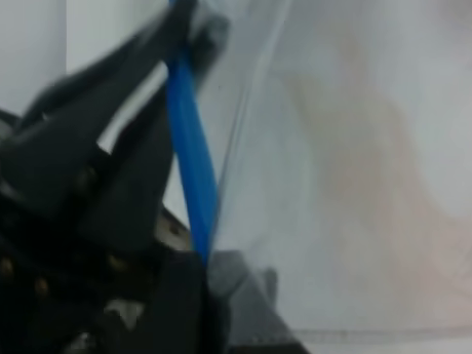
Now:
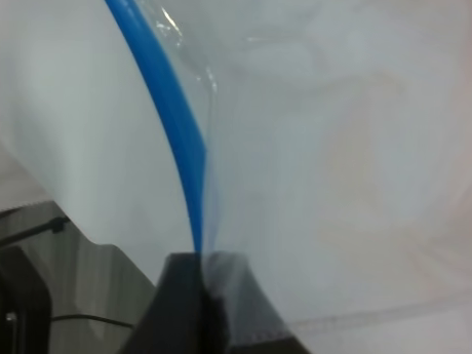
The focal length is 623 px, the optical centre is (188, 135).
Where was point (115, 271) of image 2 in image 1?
hidden
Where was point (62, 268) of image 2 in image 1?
hidden
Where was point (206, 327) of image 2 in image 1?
on the gripper
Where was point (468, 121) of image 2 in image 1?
out of view
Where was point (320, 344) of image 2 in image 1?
out of view
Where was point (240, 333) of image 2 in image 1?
on the gripper
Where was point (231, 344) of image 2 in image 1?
on the gripper
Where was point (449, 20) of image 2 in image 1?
out of view
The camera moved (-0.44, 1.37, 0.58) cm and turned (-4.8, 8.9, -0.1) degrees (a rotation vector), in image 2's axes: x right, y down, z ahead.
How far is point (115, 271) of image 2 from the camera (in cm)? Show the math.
Same point in image 1: hidden, so can't triangulate
Depth by eye ≈ 193.2 cm
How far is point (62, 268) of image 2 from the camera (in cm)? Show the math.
Same point in image 1: hidden, so can't triangulate
Depth by eye ≈ 231.4 cm
